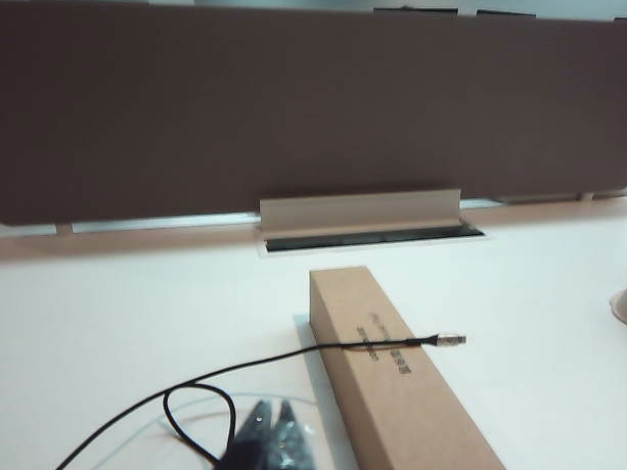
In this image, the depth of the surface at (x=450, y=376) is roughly 44.5 cm.
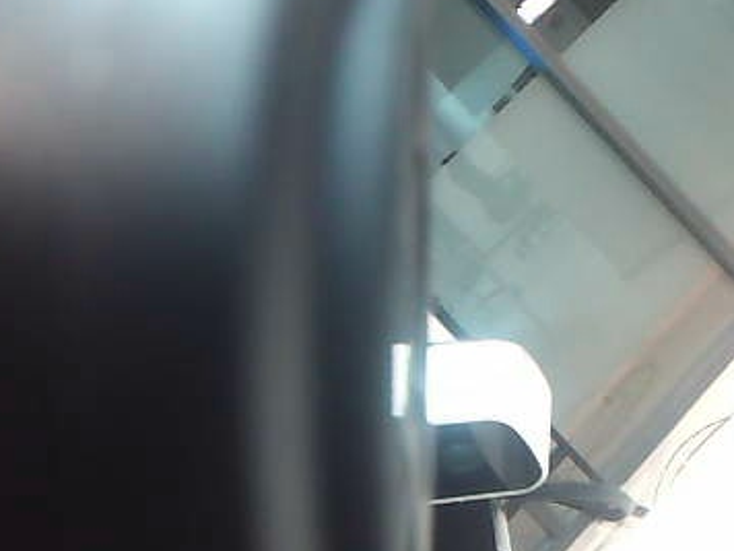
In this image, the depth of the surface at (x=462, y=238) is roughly 277.0 cm.
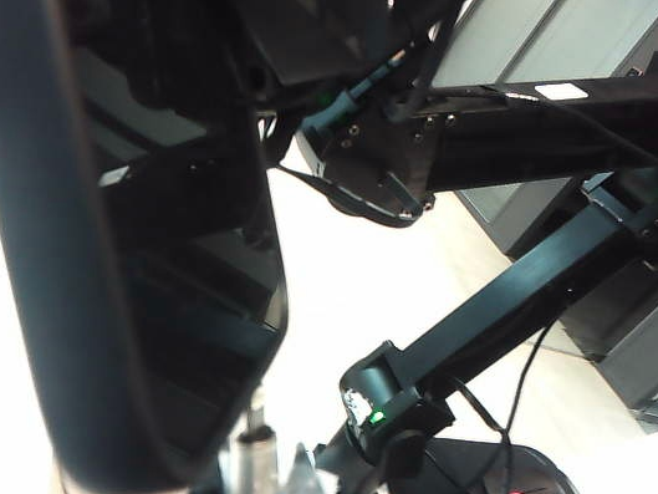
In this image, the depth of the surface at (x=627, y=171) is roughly 40.4 cm.
